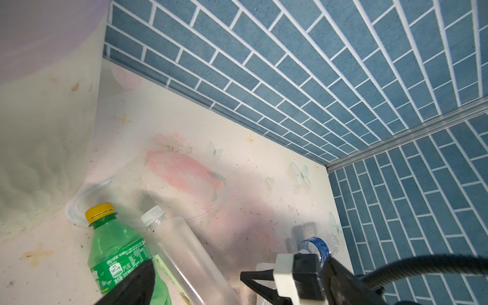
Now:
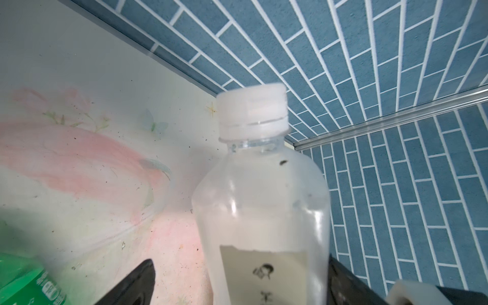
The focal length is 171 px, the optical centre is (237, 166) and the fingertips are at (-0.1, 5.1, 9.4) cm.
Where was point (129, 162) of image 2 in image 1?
[203, 172]
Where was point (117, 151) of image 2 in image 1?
[197, 166]
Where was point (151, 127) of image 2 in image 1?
[213, 152]
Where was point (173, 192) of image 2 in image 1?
[228, 194]
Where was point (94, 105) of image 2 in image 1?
[185, 140]
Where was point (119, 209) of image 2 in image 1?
[198, 200]
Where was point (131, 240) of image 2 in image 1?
[205, 221]
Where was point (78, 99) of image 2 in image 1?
[178, 137]
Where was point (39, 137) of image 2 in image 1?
[163, 157]
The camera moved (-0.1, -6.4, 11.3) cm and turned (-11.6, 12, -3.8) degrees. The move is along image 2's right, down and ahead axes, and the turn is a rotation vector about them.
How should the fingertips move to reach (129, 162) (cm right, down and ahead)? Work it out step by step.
Match in image 1: (203, 172)
Lens distortion: small
Without the rotation = (203, 172) rotated by (11.6, -12, 3.8) degrees = (163, 132)
Disparity in x = 163 - 129 = 34 px
Pixels from centre = 163 - 237 = -74 px
Depth = (focal length × move right - pixels from centre × move ahead) / disparity = (171 × (-0.1) - (-74) × 11.3) / 34 = (-17.1 - (-836.2)) / 34 = 819.1 / 34 = 24.1 cm
Right of the camera = (x - centre x) × depth / focal length = (129 - 237) × 24.1 / 171 = -15.2 cm
Down from the camera = (y - centre y) × depth / focal length = (162 - 166) × 24.1 / 171 = -0.6 cm
Offset = (right, down, depth) - fingertips = (-15.2, -0.6, 24.1) - (-0.1, 5.1, 9.4) = (-15.1, -5.7, 14.7) cm
Is that point where the fingertips would close? no
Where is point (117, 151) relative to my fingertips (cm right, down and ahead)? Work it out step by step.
Match in image 1: (197, 166)
Lens distortion: small
Without the rotation = (197, 166) rotated by (11.6, -12, 3.8) degrees = (156, 125)
Disparity in x = 156 - 117 = 39 px
Pixels from centre = 156 - 237 = -81 px
Depth = (focal length × move right - pixels from centre × move ahead) / disparity = (171 × (-0.1) - (-81) × 11.3) / 39 = (-17.1 - (-915.3)) / 39 = 898.2 / 39 = 23.0 cm
Right of the camera = (x - centre x) × depth / focal length = (117 - 237) × 23.0 / 171 = -16.1 cm
Down from the camera = (y - centre y) × depth / focal length = (151 - 166) × 23.0 / 171 = -2.0 cm
Offset = (right, down, depth) - fingertips = (-16.1, -2.0, 23.0) - (-0.1, 5.1, 9.4) = (-16.0, -7.1, 13.6) cm
Is that point where the fingertips would close? no
